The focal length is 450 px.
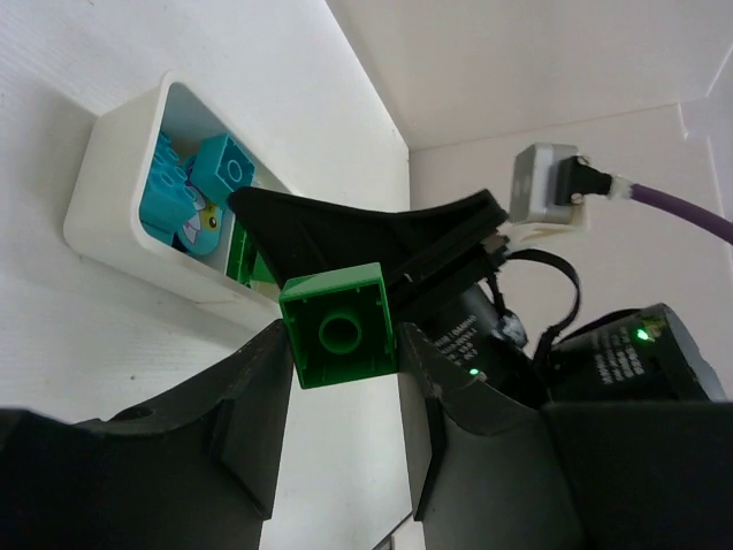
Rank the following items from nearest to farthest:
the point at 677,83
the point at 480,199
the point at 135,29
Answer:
the point at 480,199 < the point at 135,29 < the point at 677,83

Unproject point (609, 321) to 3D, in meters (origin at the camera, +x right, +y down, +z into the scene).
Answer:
(0.107, 0.021, 0.196)

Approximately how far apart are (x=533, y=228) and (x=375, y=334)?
11.5 centimetres

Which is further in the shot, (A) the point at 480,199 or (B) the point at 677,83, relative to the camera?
(B) the point at 677,83

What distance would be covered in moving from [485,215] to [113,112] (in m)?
0.201

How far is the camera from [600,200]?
83.0 centimetres

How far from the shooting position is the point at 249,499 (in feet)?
0.286

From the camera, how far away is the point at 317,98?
531mm

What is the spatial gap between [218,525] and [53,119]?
241 millimetres

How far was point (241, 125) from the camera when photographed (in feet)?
1.254

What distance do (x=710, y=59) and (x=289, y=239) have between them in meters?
0.848

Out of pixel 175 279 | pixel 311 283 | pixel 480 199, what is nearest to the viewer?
pixel 311 283

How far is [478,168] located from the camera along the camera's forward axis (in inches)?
36.64

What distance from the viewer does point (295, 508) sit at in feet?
1.348

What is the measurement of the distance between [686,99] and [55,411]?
1027 mm

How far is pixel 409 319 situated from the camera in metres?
0.202

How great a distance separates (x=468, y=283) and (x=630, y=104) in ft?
2.735

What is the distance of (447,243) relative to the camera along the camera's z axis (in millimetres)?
192

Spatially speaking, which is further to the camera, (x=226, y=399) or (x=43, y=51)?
(x=43, y=51)

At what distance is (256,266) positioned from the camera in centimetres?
33.7

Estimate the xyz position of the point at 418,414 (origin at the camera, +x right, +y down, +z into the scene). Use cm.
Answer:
(1.1, 2.8, 9.1)

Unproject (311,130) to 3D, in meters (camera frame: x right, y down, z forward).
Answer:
(-0.062, -0.163, 0.509)

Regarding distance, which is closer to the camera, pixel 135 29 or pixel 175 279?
pixel 175 279
